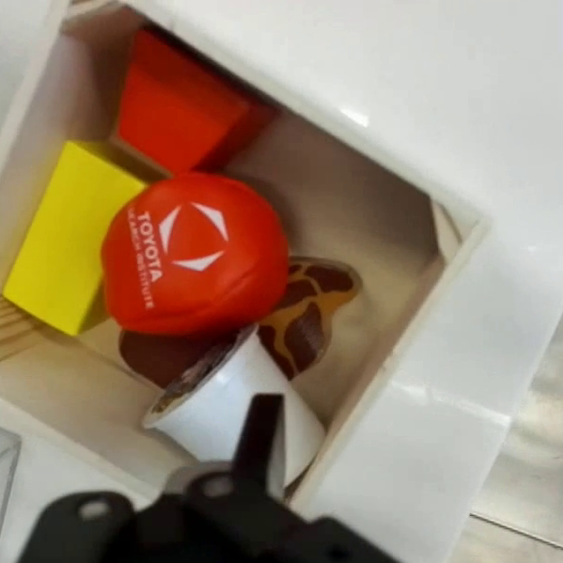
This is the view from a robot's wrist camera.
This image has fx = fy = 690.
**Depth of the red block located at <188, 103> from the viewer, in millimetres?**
234 mm.

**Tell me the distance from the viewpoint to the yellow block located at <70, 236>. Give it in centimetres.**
24.5 cm.

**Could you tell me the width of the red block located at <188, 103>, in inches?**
1.7 in.

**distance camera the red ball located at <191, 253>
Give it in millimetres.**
219 mm.

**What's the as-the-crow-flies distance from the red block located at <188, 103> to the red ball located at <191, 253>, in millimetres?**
54 mm.

